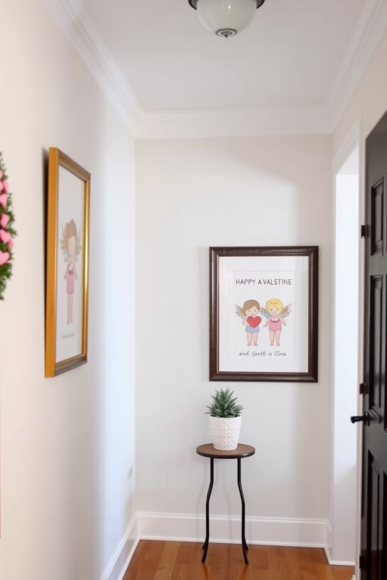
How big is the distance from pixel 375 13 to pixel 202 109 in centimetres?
149

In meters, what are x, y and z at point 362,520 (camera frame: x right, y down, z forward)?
(0.72, 0.98, 2.65)

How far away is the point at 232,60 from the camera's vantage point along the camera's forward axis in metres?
2.95

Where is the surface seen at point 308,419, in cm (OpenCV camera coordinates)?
(68, 77, 373)

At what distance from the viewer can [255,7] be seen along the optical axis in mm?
2260

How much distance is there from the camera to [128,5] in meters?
2.37

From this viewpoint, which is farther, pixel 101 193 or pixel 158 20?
pixel 101 193

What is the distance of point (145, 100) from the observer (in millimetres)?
3543

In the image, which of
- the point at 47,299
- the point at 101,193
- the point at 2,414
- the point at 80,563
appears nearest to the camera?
the point at 2,414

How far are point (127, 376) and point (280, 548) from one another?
138 cm

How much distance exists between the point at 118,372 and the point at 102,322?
443 mm

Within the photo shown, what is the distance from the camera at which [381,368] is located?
230 centimetres

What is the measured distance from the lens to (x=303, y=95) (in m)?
3.49

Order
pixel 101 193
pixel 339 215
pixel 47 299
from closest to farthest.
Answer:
pixel 47 299, pixel 101 193, pixel 339 215

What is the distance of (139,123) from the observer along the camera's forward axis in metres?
3.80

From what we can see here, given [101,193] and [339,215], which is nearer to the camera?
[101,193]

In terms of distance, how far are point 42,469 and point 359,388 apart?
1.38 metres

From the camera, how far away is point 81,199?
2.44m

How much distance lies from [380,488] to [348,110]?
1834 mm

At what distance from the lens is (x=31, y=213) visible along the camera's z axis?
196cm

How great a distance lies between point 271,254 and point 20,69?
2163 millimetres

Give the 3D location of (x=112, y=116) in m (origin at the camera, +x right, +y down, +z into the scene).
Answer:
(-0.40, -0.87, 3.18)

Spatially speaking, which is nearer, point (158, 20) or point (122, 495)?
point (158, 20)
